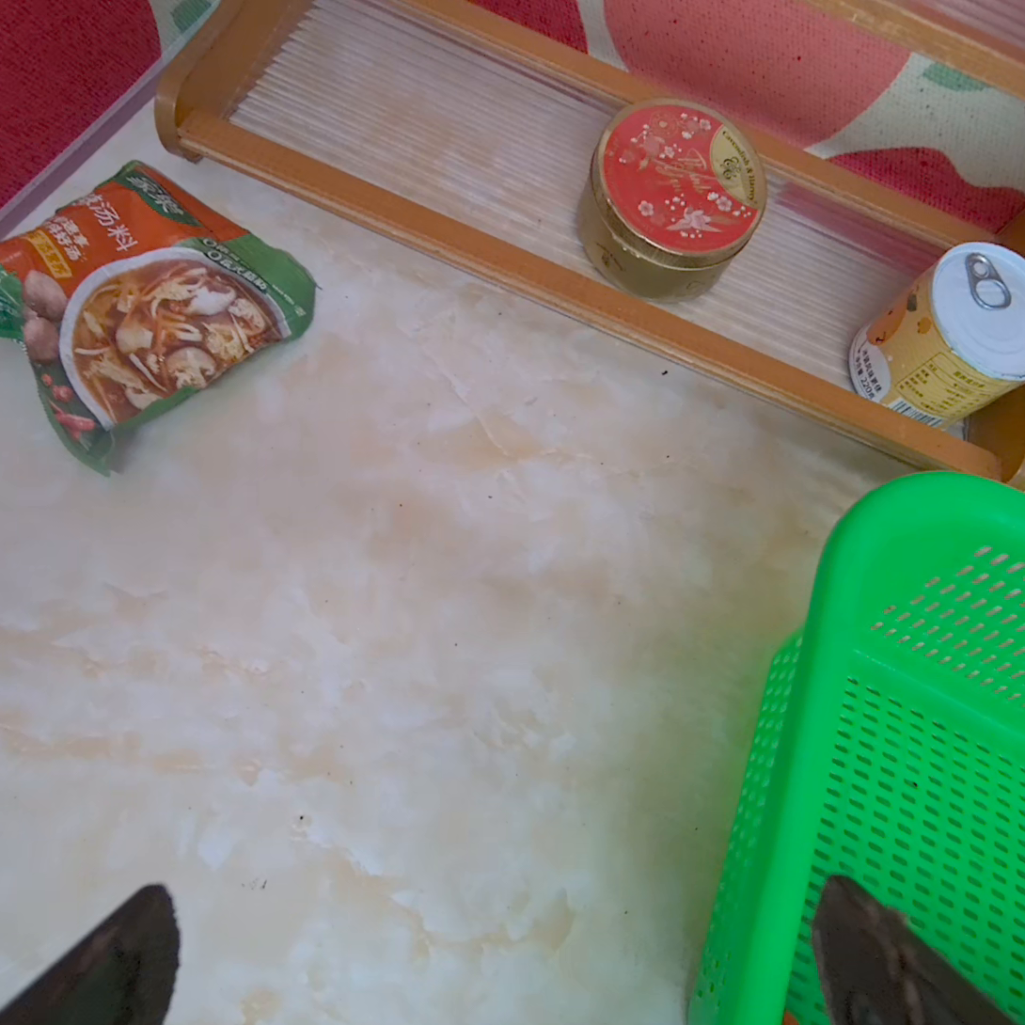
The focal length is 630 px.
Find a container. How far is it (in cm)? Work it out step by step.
Pixel: (677, 190)
Edge pixels: (595, 153), (742, 247)
Span in pixels = √((742 − 595)² + (247 − 153)²) = 174 px
Actual span ≈ 9.3 cm
Distance = focal length × actual span / span in pixels = 630 × 9.3 / 174 = 33.7 cm
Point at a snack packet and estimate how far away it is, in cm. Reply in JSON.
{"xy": [137, 295], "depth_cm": 29.4}
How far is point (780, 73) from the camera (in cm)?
39.5
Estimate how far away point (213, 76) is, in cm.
34.1
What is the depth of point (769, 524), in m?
0.334
